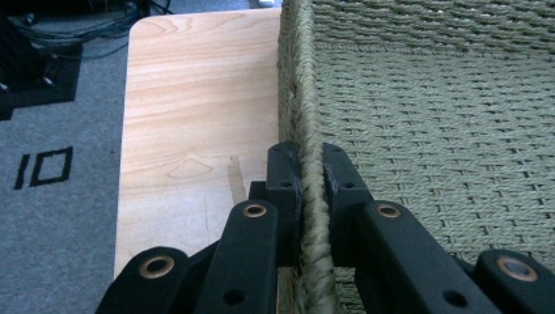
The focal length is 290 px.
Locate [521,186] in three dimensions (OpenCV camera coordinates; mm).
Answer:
(176, 21, 203)

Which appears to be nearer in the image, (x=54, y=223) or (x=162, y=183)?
(x=162, y=183)

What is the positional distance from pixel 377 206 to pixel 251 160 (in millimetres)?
146

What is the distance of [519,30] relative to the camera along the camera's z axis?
265 mm

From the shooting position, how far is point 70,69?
1.053m

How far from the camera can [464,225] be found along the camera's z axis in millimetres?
184

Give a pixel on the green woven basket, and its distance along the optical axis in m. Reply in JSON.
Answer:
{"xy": [419, 118], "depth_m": 0.232}

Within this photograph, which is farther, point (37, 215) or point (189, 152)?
point (37, 215)

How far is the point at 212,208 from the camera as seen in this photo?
19.1cm

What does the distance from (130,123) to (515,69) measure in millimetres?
354

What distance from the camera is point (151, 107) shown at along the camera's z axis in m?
0.233

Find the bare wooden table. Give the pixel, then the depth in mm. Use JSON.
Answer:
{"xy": [196, 98], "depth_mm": 240}

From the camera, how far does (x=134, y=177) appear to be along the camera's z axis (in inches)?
7.85

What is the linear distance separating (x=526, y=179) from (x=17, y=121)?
1286 millimetres

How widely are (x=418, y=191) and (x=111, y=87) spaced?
1.132 m

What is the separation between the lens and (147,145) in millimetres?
214

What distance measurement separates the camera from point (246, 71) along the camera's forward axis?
0.261 metres

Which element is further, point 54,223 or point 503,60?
point 54,223

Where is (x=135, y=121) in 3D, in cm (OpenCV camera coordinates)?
(-11.3, -2.9, 22.5)
